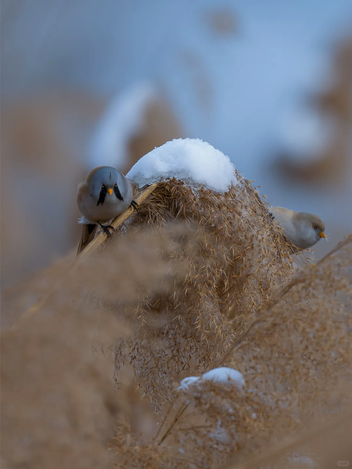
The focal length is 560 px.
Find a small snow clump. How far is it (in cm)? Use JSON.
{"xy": [185, 165], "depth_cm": 53.3}
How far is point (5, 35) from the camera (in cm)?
52.8
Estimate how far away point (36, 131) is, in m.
0.583
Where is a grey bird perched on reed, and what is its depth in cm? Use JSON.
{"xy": [102, 201], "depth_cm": 56.5}
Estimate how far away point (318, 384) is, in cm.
38.2
